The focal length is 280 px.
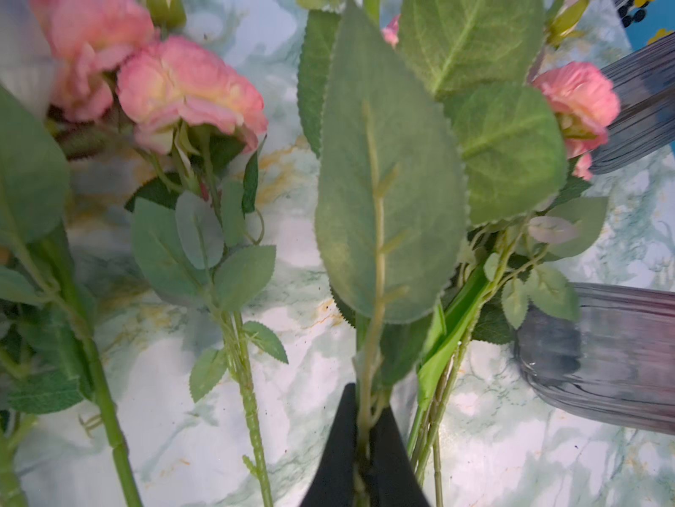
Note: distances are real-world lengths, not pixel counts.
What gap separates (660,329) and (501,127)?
0.21 metres

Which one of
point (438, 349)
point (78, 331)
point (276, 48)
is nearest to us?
point (78, 331)

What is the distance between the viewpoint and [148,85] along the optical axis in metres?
0.15

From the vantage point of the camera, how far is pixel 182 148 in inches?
6.68

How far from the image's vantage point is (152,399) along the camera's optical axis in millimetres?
182

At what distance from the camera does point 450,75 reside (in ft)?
0.26

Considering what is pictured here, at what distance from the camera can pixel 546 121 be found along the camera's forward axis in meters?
0.07

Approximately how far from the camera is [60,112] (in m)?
0.15

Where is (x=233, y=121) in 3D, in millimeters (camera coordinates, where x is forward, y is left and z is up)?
(166, 59, 72)

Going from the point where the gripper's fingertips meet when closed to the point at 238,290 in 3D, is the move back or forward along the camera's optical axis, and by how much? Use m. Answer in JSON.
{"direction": "forward", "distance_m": 0.070}

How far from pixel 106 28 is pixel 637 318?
0.36 meters

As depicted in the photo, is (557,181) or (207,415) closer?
(557,181)

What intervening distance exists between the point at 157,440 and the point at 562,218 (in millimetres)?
303

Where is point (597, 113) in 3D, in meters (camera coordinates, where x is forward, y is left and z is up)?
(0.192, -0.195, 0.098)

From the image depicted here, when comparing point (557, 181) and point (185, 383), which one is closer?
point (557, 181)

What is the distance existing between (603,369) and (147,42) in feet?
1.19

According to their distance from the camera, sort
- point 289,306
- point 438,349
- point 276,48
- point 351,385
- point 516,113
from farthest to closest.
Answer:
point 276,48 > point 289,306 > point 438,349 > point 351,385 > point 516,113

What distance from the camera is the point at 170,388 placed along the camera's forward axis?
0.19 metres

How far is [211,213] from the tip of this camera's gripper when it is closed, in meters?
0.12

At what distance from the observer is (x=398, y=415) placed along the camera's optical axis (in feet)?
0.72

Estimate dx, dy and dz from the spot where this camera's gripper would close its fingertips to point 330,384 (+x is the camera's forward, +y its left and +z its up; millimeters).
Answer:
(113, 12, -43)

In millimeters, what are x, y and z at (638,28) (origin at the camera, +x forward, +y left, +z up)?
(441, -535, 373)

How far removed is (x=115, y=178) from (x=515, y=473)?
372 millimetres

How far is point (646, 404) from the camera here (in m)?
0.18

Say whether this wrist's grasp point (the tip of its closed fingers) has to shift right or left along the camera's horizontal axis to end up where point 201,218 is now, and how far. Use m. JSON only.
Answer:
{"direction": "left", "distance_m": 0.081}

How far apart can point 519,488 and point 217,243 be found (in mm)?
301

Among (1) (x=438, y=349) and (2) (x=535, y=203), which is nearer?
(2) (x=535, y=203)
